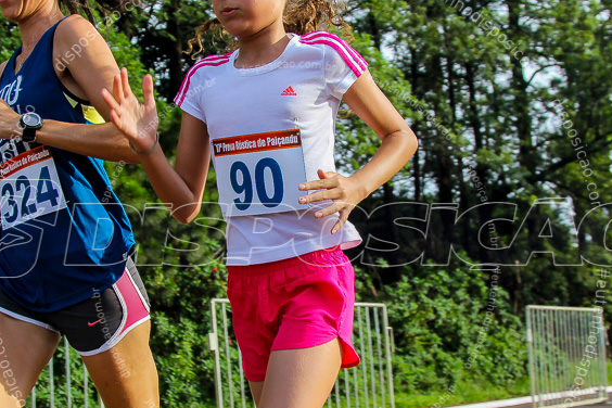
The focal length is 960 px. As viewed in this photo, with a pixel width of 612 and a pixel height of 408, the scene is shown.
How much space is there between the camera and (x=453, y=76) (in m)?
26.3

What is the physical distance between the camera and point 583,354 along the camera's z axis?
1385cm

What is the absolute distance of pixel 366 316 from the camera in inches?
374

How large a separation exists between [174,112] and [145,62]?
163 inches

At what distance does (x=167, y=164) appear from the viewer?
3.02 metres

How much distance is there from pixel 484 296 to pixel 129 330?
21589mm

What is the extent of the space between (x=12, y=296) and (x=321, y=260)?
3.29 feet

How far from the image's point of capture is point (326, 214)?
8.75ft

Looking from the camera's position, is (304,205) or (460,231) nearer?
(304,205)

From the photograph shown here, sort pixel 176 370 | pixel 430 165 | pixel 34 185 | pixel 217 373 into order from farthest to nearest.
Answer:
pixel 430 165 > pixel 176 370 > pixel 217 373 > pixel 34 185

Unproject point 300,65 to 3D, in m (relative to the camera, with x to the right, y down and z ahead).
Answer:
(-0.02, -0.42, 2.97)

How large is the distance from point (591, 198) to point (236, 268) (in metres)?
26.2

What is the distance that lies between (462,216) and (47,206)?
25.3 m

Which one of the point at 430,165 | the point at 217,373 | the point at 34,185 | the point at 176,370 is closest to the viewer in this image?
the point at 34,185

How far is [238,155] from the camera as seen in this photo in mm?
2943

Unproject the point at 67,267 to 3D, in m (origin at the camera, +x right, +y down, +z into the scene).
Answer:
(-0.75, 0.20, 3.03)

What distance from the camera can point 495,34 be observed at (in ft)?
83.6

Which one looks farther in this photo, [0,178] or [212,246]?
[212,246]

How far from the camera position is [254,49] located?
3091mm

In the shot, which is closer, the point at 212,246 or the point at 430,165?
the point at 212,246

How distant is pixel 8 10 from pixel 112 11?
646 mm

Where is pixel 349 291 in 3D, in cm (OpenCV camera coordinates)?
(13, 27, 294)

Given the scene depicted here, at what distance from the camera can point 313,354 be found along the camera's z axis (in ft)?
8.94
